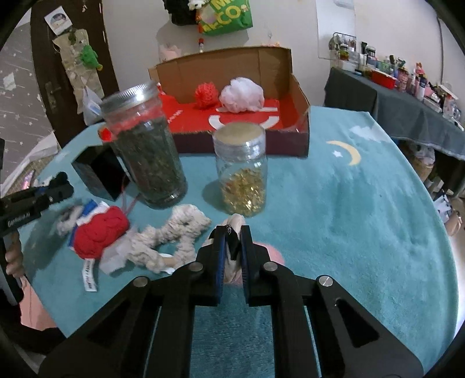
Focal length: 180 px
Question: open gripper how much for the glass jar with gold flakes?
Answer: 4.1 centimetres

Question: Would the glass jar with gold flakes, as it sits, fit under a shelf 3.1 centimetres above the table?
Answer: no

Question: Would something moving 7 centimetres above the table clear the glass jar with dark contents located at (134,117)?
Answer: no

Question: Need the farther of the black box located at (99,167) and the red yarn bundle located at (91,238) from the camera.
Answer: the black box

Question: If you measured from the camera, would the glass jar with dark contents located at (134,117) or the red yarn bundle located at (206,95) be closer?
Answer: the glass jar with dark contents

